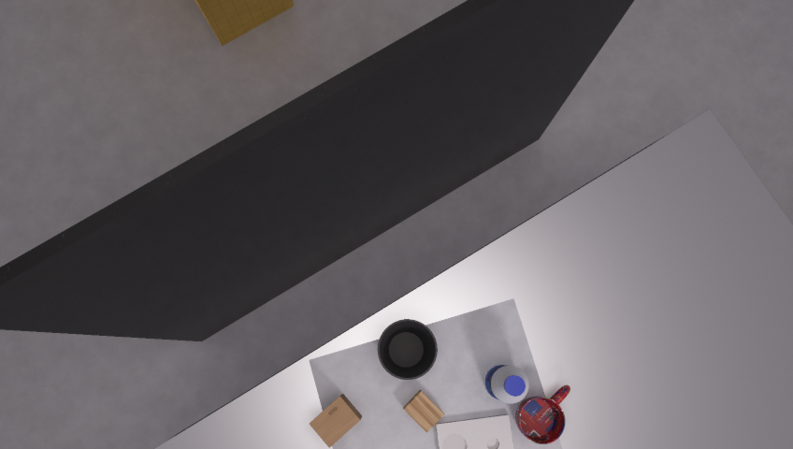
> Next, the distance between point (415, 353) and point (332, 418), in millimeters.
178 millimetres
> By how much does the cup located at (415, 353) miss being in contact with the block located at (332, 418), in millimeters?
84 millimetres
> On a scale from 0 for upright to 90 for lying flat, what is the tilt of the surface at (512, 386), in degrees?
90°
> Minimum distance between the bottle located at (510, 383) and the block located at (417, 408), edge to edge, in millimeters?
80 millimetres
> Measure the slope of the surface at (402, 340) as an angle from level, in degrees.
0°
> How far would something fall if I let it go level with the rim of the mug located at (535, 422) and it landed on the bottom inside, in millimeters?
58 millimetres
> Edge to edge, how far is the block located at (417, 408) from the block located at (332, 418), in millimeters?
68 millimetres
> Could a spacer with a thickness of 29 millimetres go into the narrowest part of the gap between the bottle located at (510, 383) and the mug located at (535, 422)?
no
